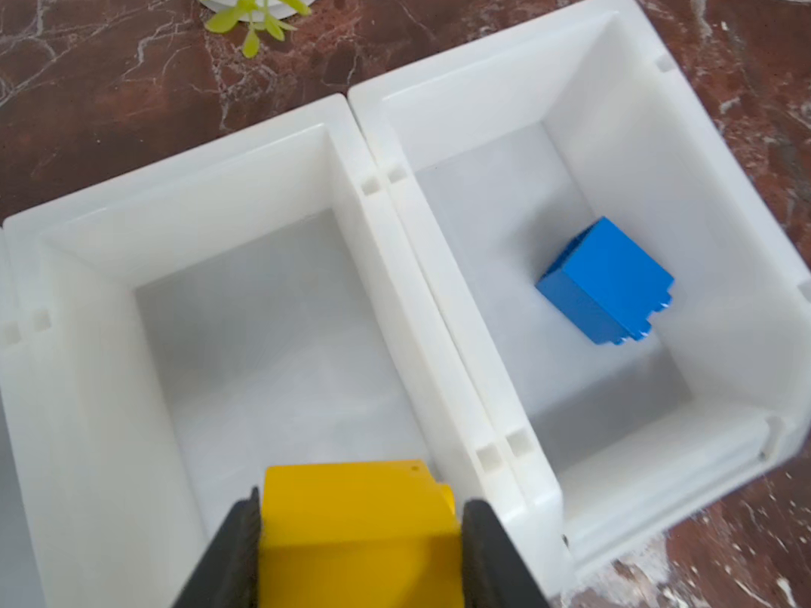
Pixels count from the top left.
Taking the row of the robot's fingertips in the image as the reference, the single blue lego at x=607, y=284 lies above it.
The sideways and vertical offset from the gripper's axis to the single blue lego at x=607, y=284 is 10.5 cm to the right and 2.5 cm down.
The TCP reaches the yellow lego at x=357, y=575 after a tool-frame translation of 0.0 cm to the left, 0.4 cm down and 0.4 cm back.
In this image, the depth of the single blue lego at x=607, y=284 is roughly 21.5 cm.
